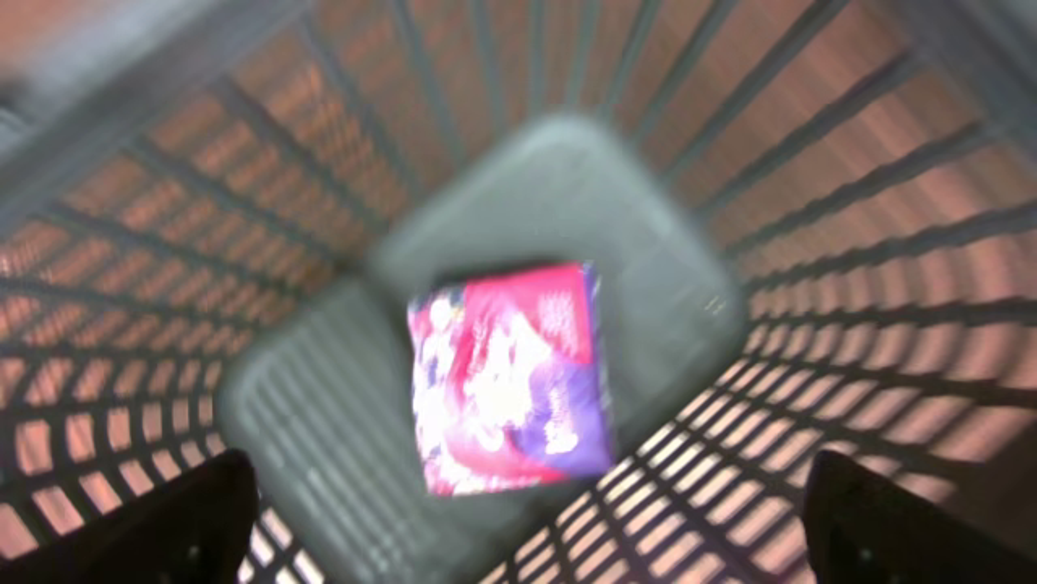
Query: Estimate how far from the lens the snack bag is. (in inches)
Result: 13.5 in.
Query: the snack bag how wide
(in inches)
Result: 5.0 in.
